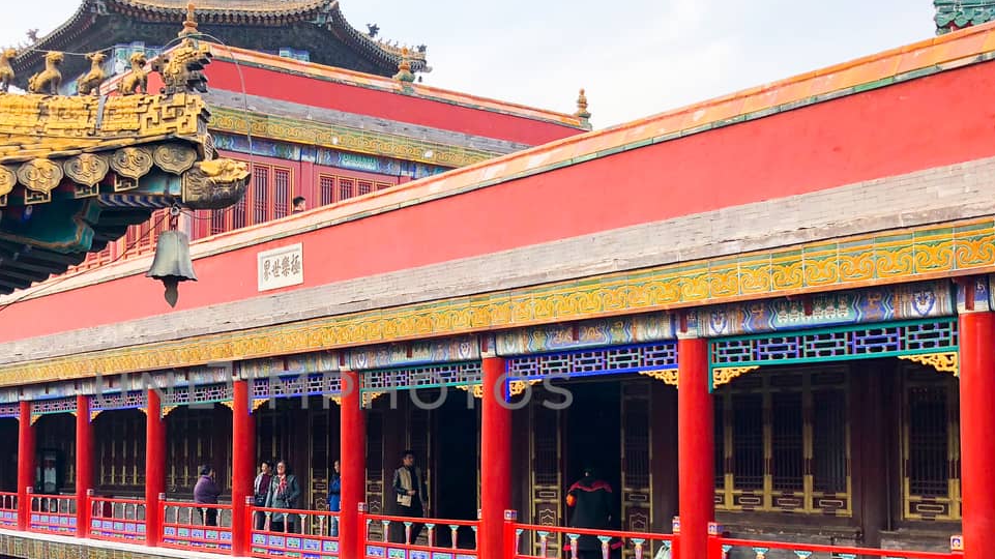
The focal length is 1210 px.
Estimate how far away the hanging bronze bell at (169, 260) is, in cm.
499.2
